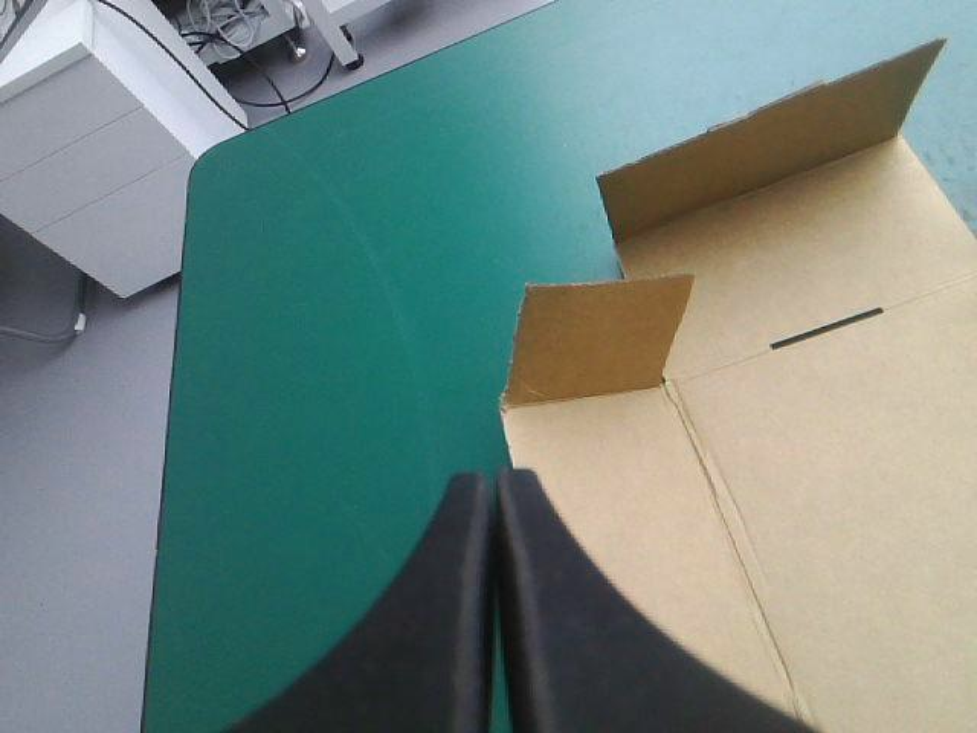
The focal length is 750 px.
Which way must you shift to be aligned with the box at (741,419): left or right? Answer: Right.
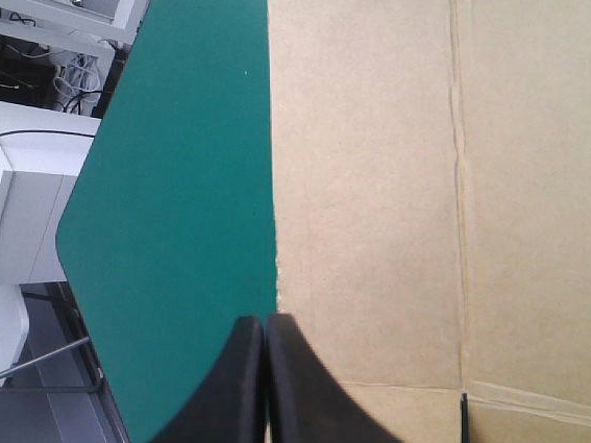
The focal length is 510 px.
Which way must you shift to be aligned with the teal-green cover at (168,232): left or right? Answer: Left.
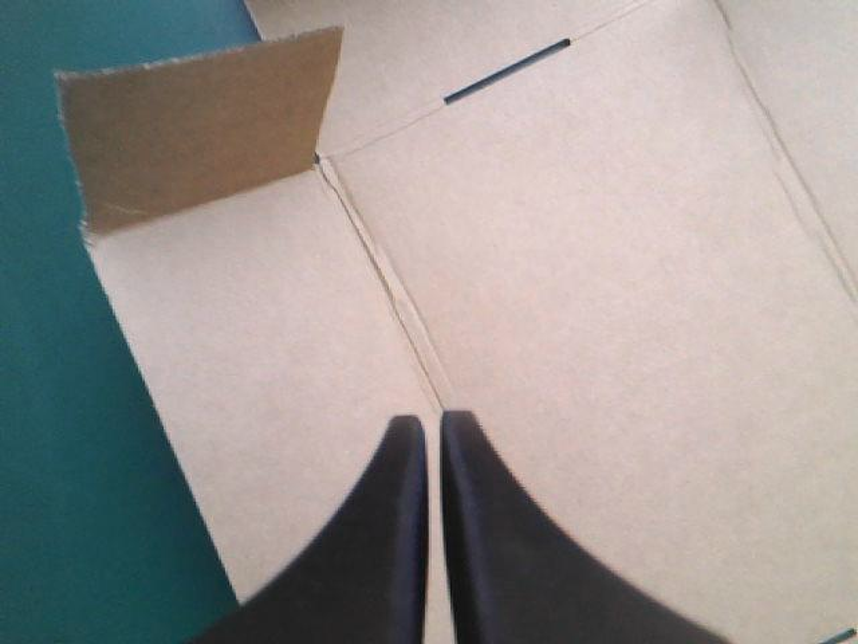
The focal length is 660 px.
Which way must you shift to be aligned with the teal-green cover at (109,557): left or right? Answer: Left.
